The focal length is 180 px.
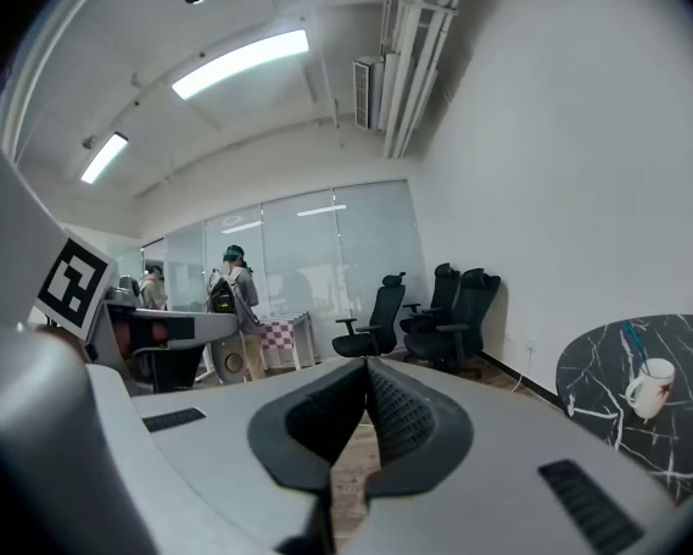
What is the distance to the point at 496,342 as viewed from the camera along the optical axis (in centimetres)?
140.5

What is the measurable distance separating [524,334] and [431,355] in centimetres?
77.9

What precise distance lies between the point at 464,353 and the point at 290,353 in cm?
227.6

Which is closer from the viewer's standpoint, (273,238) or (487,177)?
(487,177)

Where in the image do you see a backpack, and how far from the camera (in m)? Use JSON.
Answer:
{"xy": [235, 300], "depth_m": 1.607}

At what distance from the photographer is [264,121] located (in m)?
2.262

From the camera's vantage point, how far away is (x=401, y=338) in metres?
2.431

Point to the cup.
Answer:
[647, 386]

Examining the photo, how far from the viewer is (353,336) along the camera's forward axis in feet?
6.596

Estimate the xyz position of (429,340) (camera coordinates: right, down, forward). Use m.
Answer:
(0.677, 0.535, 1.406)

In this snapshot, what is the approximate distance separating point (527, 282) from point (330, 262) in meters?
2.239

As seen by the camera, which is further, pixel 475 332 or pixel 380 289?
pixel 380 289

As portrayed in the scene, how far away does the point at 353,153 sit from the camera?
101.39 inches

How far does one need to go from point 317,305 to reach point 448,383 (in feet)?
8.550

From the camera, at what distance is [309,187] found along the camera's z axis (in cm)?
262.8

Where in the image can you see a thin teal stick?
(631, 338)

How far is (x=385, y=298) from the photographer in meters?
2.104

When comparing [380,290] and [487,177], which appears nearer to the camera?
[487,177]

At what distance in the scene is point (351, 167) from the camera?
2.575m

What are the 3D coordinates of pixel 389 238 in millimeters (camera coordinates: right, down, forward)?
(598, -551, 2521)
